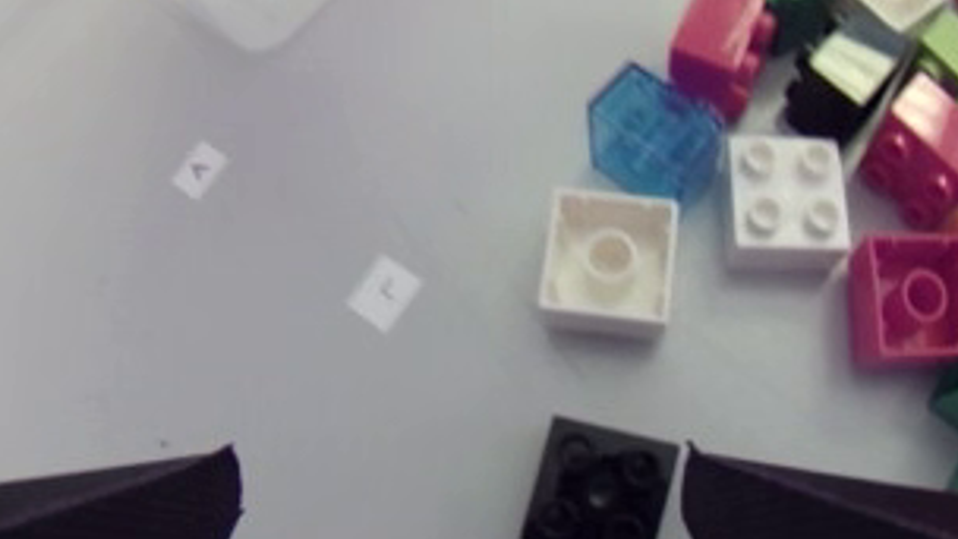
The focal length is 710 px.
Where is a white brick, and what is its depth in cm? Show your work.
Pixel: (606, 266)
Opposite edges: (600, 331), (616, 193)
Size in the image = √((616 − 600)² + (331 − 193)²) = 139 px
True size ≈ 3.5 cm
Depth = focal length × true size ÷ size in the image = 710 × 3.5 ÷ 139 = 17.9 cm
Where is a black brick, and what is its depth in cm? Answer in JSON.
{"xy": [600, 493], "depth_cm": 16.1}
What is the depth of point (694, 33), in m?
0.176
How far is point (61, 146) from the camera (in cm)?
25.5
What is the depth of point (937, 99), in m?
0.156
